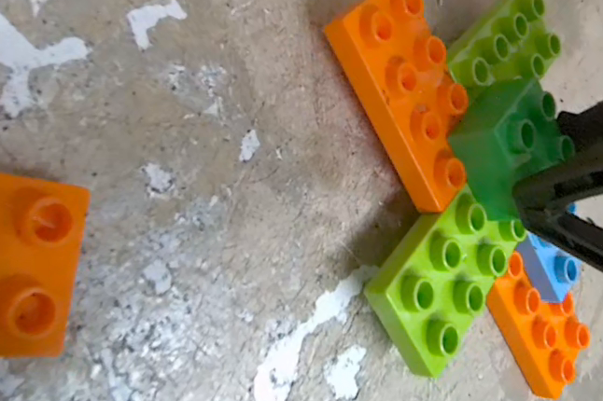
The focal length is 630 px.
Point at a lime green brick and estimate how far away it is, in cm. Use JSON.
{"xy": [432, 283], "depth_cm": 18.3}
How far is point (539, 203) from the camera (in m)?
0.184
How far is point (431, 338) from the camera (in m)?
0.181
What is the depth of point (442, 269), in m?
0.188
